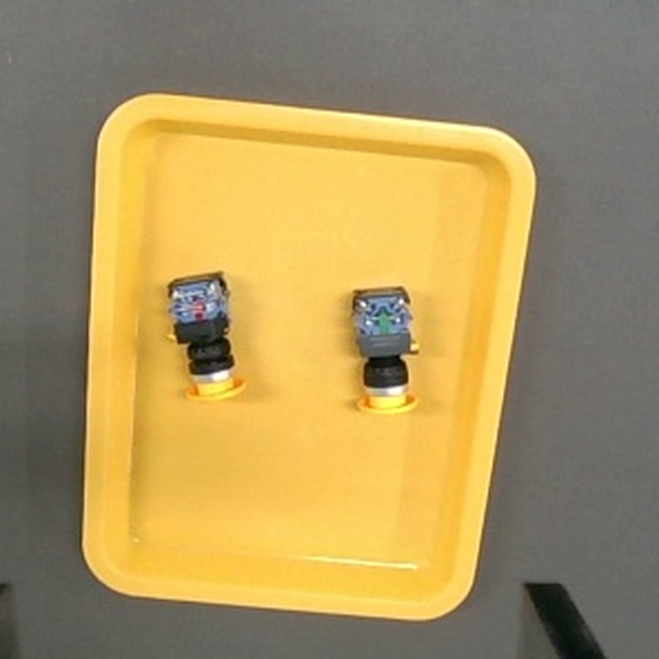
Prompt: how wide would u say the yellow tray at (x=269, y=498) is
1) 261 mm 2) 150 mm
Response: 1)

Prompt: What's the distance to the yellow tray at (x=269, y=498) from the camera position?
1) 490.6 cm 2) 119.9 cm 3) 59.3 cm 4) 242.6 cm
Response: 3)

